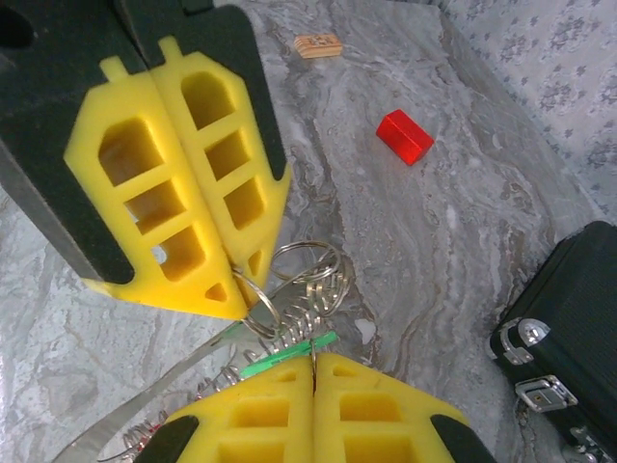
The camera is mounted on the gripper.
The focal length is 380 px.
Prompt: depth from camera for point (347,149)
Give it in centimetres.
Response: 43.2cm

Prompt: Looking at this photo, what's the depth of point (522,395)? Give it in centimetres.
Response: 31.0cm

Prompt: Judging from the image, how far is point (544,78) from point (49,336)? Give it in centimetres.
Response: 70.8cm

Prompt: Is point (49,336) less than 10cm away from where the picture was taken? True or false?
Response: false

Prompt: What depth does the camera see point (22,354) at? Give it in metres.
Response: 0.246m

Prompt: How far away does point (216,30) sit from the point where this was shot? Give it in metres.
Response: 0.074m

